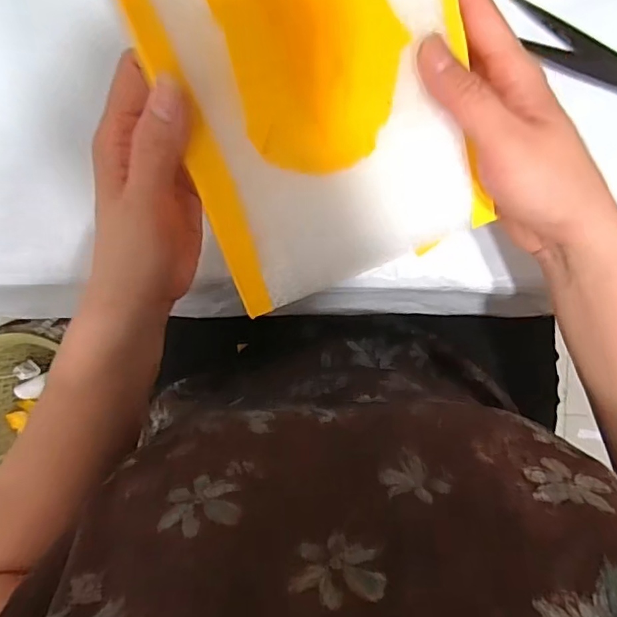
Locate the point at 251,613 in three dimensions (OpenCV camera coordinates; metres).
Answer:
(-0.019, 0.104, 0.184)

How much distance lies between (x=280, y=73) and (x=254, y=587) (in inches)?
8.14

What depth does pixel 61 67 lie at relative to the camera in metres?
0.392

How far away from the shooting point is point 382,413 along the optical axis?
0.283 meters

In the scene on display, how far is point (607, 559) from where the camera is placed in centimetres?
19.7

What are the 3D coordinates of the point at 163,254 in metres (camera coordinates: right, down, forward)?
(-0.069, -0.027, 0.255)

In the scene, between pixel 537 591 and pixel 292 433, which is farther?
pixel 292 433

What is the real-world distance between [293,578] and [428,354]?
30.6 cm

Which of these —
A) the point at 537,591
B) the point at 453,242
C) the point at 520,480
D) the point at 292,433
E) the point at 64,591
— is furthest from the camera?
the point at 453,242

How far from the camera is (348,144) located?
246 millimetres

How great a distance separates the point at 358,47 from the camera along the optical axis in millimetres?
230

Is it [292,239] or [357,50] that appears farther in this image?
[292,239]

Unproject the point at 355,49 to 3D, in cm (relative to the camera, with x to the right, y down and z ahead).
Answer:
(2.2, -11.7, 23.1)

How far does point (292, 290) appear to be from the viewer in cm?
26.7

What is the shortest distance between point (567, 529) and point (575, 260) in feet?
0.425

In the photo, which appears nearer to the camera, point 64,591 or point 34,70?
point 64,591

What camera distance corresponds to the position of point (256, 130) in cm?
23.3

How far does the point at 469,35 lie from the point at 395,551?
230 mm

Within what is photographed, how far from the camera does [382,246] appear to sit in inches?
10.72

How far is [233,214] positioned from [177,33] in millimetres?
78

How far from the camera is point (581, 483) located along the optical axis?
0.747ft

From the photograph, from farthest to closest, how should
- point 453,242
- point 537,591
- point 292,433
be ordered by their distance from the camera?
point 453,242
point 292,433
point 537,591
